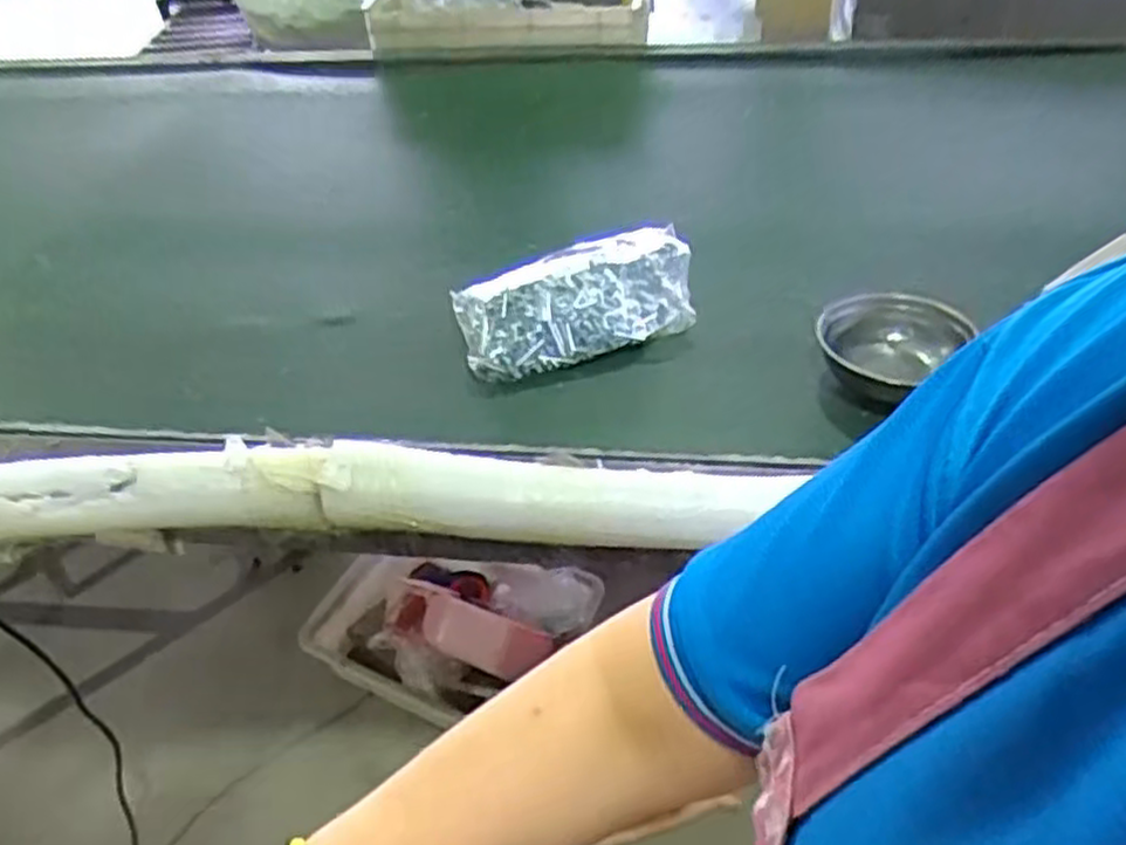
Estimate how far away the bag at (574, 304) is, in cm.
98.5
